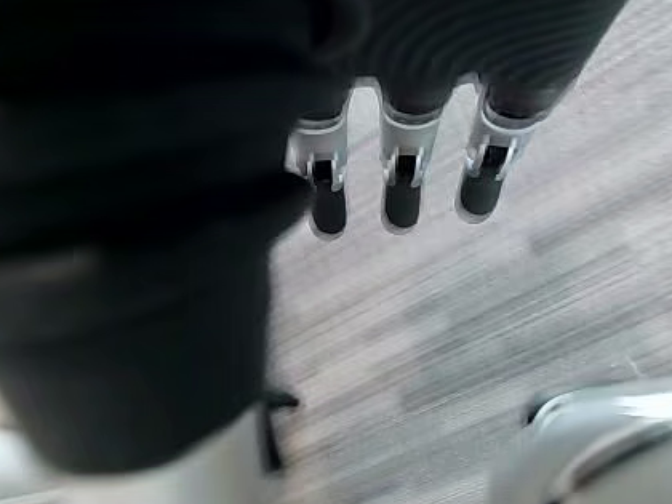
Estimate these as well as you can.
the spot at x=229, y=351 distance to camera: 0.06 meters
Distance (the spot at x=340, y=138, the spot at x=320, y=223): 0.05 meters
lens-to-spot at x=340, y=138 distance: 0.14 meters
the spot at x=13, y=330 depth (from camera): 0.05 meters
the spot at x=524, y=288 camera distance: 0.55 meters
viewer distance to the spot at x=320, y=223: 0.18 meters
